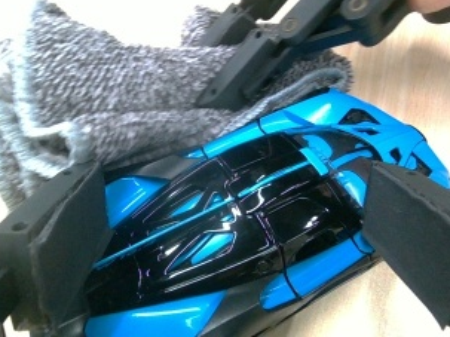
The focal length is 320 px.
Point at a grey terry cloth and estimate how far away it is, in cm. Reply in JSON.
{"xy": [91, 95], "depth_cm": 10.4}
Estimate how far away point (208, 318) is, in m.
0.083
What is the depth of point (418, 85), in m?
0.175
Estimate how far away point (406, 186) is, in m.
0.073
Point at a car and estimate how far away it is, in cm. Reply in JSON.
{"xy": [235, 214], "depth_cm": 9.5}
